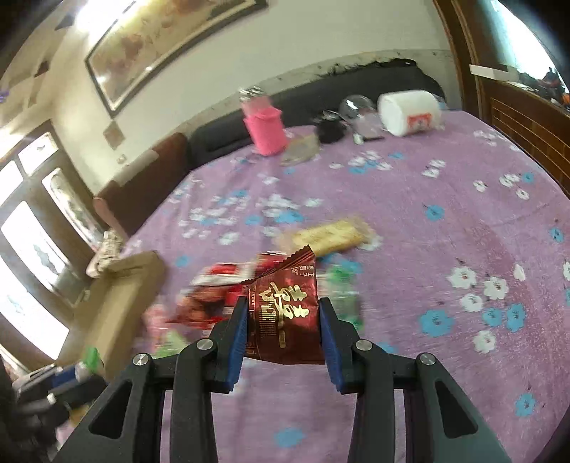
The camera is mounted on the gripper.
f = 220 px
Of the white roll at pixel (410, 110) and the red packets at pixel (214, 289), is the latter farther from the camera? no
What's the range from the camera to the pale yellow biscuit pack at pixel (328, 235)? (Unit: centimetres) Digits only. 20.9
Between the red packets at pixel (214, 289) and the white roll at pixel (410, 110), how far is it? (Unit: centimetres) Digits only. 41.1
What distance is there between point (463, 310) and the pale yellow biscuit pack at pixel (328, 235)? (Unit: centimetres) Digits only. 14.2
Distance, point (445, 291) to point (129, 167)? (Unit: centimetres) Digits only. 167.5
How far is point (131, 265) from point (142, 105)? (Unit: centimetres) Digits only. 203.8
Let me check the distance from point (372, 201) to point (331, 71). (Unit: centimetres) Digits only. 140.7
Range to point (142, 105)? (Unit: centimetres) Digits only. 143.6
